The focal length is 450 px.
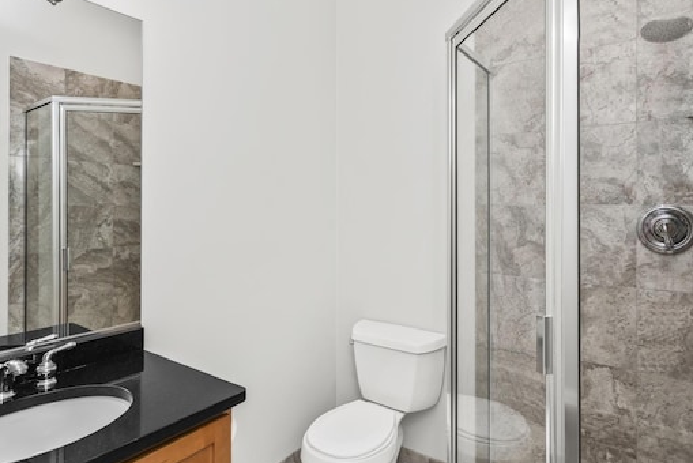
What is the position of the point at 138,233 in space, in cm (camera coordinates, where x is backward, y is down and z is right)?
(-158, 1, -72)

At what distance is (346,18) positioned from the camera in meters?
2.35

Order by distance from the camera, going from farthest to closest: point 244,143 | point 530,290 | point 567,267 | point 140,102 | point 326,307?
point 326,307, point 244,143, point 140,102, point 530,290, point 567,267

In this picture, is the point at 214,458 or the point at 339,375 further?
the point at 339,375

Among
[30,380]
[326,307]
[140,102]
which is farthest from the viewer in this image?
[326,307]

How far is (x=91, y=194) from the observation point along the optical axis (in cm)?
148

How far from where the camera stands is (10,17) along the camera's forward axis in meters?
1.28

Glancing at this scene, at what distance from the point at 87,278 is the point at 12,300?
21 centimetres

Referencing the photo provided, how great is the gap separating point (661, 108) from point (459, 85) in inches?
24.3

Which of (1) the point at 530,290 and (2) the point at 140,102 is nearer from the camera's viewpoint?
(1) the point at 530,290

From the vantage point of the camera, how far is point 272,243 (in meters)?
2.08

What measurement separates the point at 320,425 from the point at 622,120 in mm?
1551

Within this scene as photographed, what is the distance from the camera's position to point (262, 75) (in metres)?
2.00

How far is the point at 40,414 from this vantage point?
3.80ft

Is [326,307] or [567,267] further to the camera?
[326,307]

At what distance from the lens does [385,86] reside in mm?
2223

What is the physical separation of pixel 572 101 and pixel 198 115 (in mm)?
1357

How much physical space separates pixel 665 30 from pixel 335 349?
6.50 feet

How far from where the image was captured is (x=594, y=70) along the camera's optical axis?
1048mm

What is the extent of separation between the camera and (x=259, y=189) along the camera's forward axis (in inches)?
79.0

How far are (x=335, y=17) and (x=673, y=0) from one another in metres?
1.64

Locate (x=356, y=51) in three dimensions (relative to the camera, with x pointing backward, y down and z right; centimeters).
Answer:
(-233, -94, 5)

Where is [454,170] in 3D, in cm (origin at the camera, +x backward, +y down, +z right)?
(-164, -22, 40)
